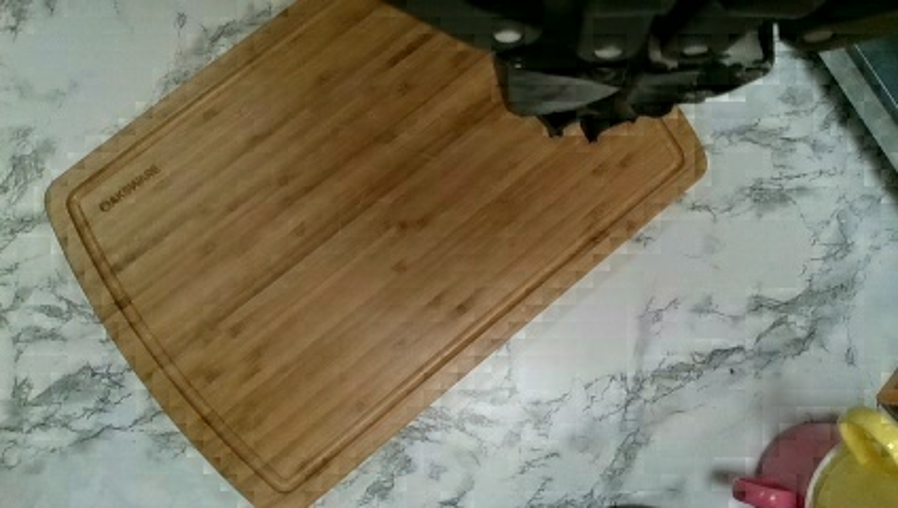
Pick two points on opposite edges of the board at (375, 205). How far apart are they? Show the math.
True span ~ 29.1 cm
Edges: (242, 45), (494, 347)
Span in pixels = sqrt((494 - 242)**2 + (347 - 45)**2) = 393 px
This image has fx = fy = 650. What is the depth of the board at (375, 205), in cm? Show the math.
Distance from the camera = focal length * true span / span in pixels = 650 * 29.1 / 393 = 48.1 cm
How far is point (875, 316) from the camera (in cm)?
48.1
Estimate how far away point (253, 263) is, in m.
0.463
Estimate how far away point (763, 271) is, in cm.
48.3
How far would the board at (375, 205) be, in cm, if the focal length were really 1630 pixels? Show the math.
Distance from the camera = focal length * true span / span in pixels = 1630 * 29.1 / 393 = 120.7 cm
